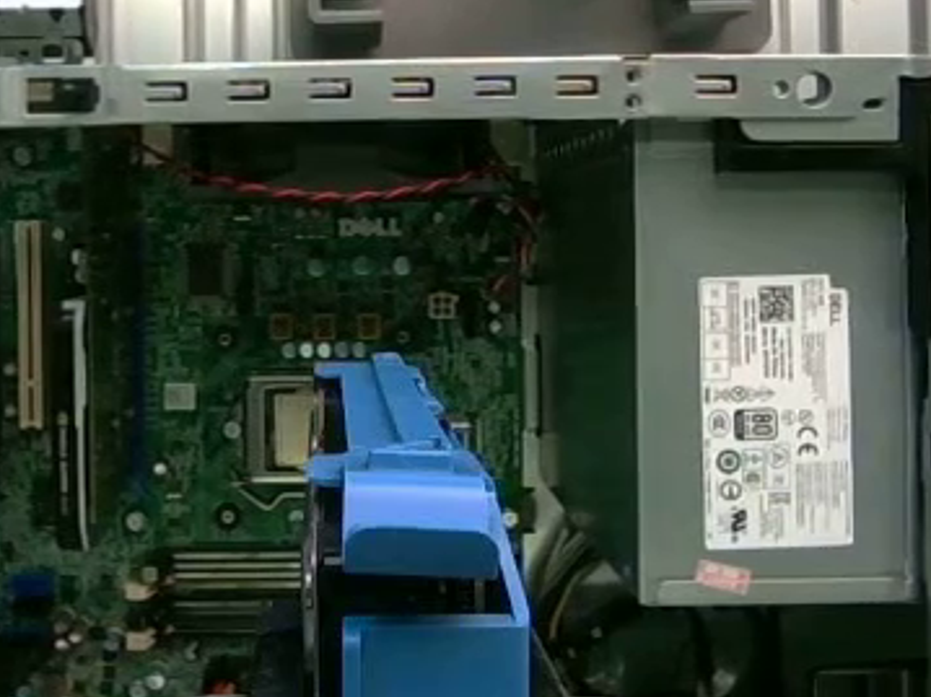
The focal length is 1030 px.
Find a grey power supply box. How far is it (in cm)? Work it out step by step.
Location: (730, 366)
Endpoints: (723, 133), (733, 602)
Span in pixels = sqrt((733 - 723)^2 + (602 - 133)^2) = 469 px
True span: about 13.2 cm
Depth = focal length * true span / span in pixels = 1030 * 13.2 / 469 = 29.0 cm
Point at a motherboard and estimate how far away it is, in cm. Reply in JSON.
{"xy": [146, 307], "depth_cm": 42.9}
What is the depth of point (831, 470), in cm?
28.8
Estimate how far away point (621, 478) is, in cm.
30.8
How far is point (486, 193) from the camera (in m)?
0.43
